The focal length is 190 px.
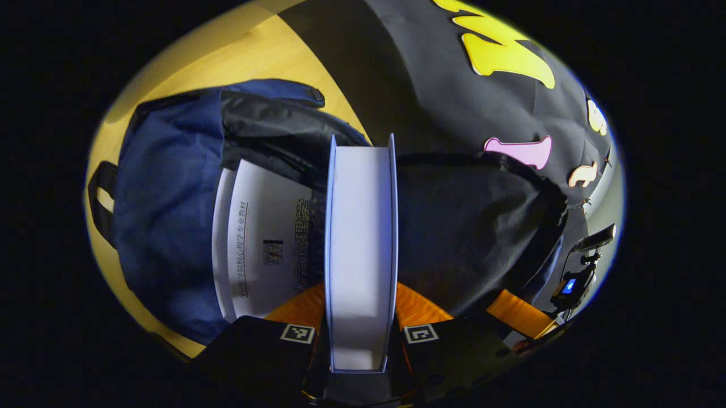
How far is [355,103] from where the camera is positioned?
0.378 metres

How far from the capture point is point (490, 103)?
0.864 ft

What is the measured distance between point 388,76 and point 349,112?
14.2 cm

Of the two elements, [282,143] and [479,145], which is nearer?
[282,143]

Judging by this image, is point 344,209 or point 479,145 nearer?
point 344,209

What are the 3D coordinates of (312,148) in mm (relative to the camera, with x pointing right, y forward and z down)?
(-52, 174, -69)

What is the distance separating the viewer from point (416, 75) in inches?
10.68

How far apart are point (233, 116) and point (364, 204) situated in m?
0.140

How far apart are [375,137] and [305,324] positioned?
0.503 m

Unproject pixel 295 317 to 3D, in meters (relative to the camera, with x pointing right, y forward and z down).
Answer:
(-0.039, 0.080, 0.073)

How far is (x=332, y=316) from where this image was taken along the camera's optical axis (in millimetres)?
92

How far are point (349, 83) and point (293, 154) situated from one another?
0.297m

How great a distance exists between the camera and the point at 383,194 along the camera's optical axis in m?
0.115

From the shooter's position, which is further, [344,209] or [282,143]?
[282,143]

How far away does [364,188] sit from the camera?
4.59 inches

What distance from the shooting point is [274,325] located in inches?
2.38

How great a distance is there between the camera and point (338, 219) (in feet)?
0.362

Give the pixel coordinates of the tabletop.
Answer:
(249,51)
